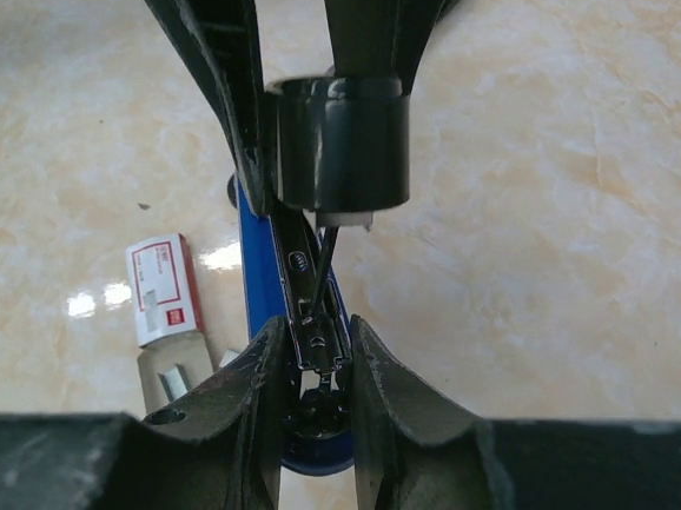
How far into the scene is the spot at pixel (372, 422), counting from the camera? I'd say 9.1 cm.
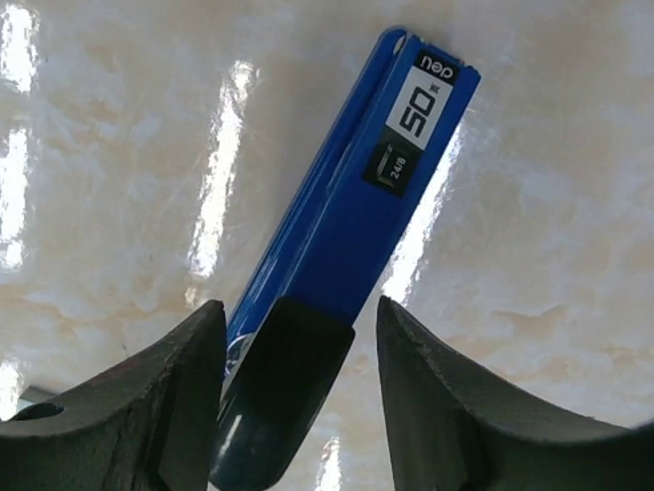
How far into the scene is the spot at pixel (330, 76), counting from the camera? I'd say 17.6 cm.
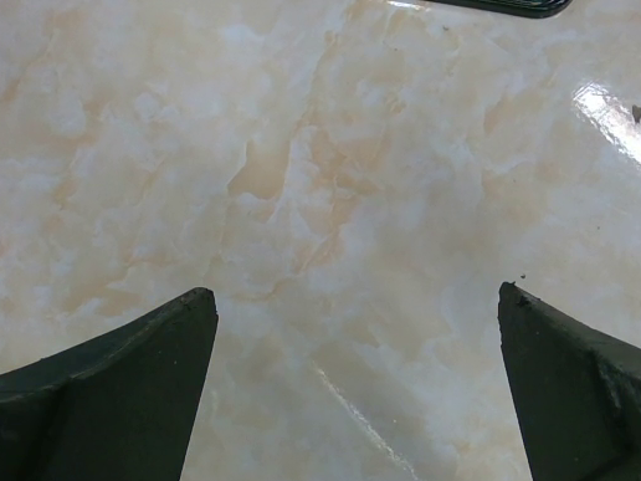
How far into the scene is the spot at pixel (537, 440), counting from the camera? I'd say 11.2 cm.
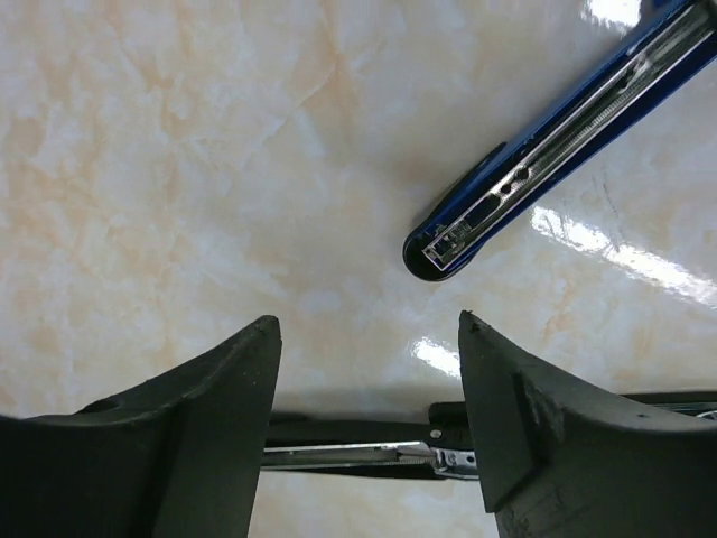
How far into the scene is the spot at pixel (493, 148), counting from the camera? I'd say 19.9 cm.
